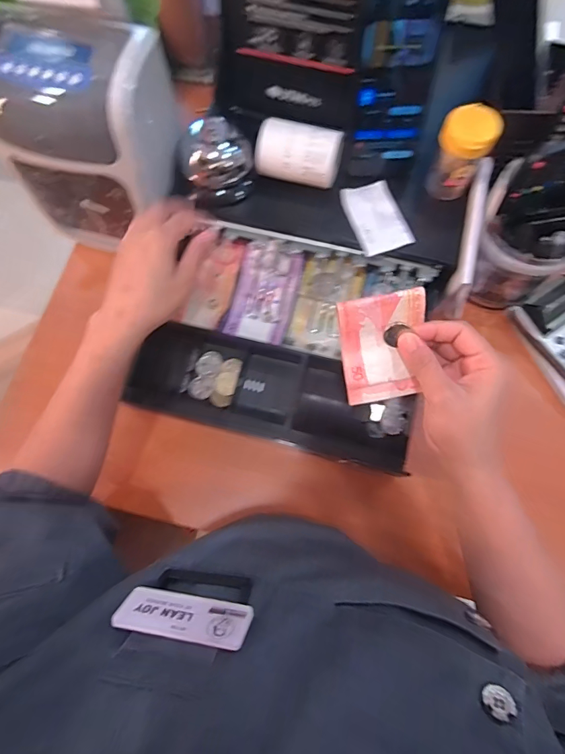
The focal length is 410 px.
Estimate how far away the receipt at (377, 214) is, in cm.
44.4
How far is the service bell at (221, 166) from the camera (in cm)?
46.0
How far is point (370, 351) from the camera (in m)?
0.31
